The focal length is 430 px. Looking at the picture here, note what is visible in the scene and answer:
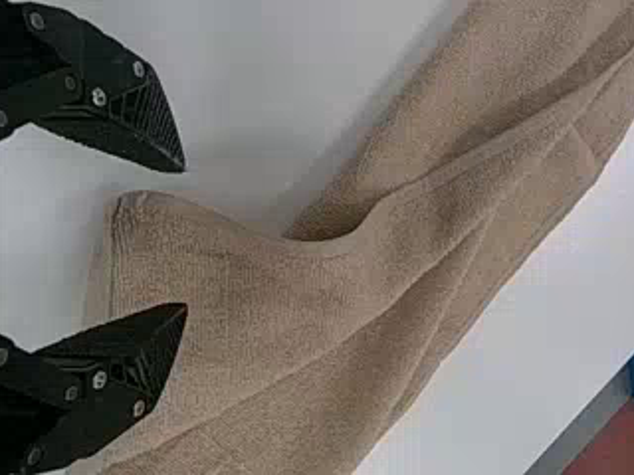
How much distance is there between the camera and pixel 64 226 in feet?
0.74

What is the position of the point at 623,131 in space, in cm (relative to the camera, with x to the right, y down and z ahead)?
(22.5, -7.8, 30.2)

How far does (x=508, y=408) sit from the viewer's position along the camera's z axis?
349 millimetres

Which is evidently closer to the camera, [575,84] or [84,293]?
[84,293]

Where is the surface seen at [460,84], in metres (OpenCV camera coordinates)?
(0.089, -0.095, 0.261)

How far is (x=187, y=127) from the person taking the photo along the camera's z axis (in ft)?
0.75

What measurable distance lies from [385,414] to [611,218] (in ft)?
0.81

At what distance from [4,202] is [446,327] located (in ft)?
0.88

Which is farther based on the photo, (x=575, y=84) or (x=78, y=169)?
(x=575, y=84)

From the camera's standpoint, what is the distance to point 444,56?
0.25 m

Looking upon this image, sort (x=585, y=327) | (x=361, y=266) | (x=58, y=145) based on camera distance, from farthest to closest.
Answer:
(x=585, y=327) > (x=361, y=266) > (x=58, y=145)

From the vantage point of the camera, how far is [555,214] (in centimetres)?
30.2

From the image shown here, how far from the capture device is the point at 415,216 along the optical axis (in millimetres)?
264

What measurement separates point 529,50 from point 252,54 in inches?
6.88

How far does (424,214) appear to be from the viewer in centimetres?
26.4

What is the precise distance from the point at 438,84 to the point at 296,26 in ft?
0.30

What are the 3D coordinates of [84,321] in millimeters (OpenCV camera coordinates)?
(-123, 45, 234)

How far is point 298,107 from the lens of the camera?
0.24m

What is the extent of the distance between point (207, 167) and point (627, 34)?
0.951 feet

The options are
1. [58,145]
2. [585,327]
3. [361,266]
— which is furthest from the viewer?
[585,327]

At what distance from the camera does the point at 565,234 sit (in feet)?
1.08

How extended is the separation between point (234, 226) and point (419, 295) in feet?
0.42
